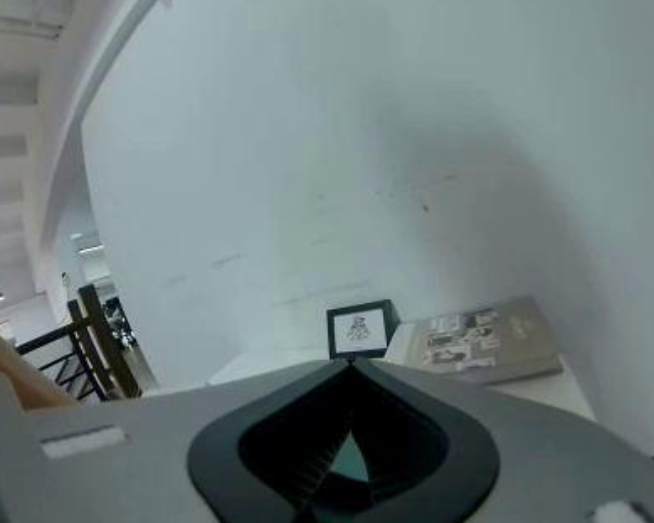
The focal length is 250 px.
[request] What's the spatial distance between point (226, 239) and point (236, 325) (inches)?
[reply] Close to 10.6 in.
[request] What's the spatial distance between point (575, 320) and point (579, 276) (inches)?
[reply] Close to 3.6 in.
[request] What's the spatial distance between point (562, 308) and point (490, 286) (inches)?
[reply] Close to 6.1 in.
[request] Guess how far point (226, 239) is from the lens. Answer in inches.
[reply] 27.2 in or so.
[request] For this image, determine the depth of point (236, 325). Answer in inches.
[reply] Its depth is about 30.4 in.
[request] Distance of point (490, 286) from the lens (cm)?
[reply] It's about 42.4 cm away.
